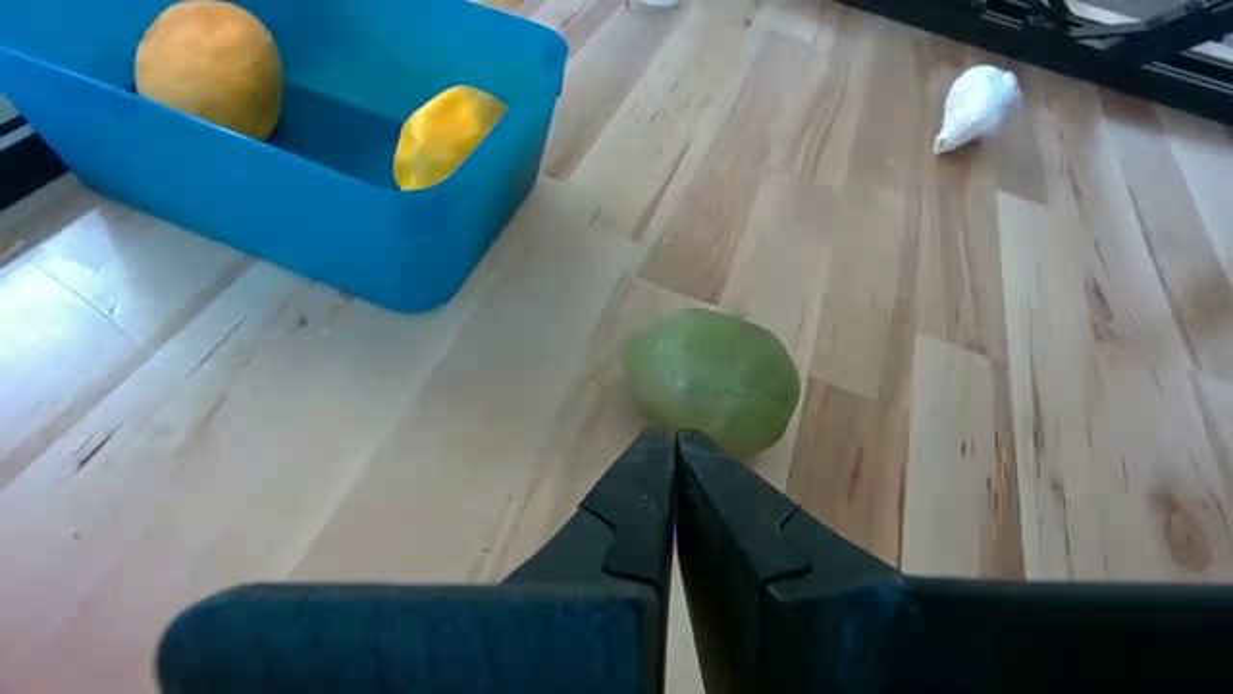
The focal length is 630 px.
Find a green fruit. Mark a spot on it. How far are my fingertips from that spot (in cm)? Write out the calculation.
Where the fingertips would meet: pixel (678, 461), depth: about 11.0 cm
Green fruit: pixel (711, 378), depth: about 19.9 cm
Ahead = object depth - fingertip depth = 19.9 - 11.0 = 8.9 cm
Right of the fingertips: about 1.9 cm
Down from the fingertips: about -1.1 cm
Distance = sqrt(ahead^2 + right^2 + down^2) = sqrt(8.9^2 + 1.9^2 + (-1.1)^2) = 9.2 cm
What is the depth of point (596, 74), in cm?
37.5
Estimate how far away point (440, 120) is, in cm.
24.4
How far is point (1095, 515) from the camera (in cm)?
23.7
